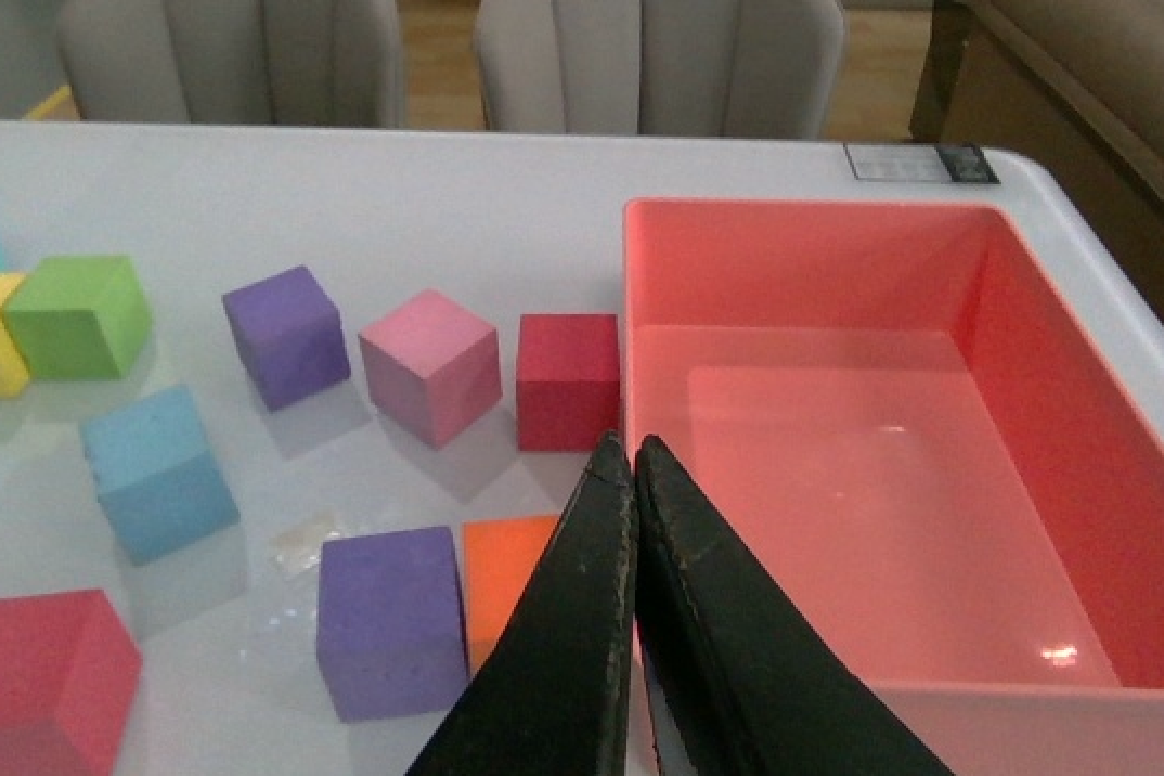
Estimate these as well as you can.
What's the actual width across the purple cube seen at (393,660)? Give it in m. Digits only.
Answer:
0.062
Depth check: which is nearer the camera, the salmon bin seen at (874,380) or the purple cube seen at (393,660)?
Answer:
purple cube
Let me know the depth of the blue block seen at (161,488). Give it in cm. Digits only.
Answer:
45.1
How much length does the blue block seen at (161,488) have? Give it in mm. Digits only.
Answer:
83
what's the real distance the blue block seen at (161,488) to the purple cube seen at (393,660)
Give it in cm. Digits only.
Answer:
16.8
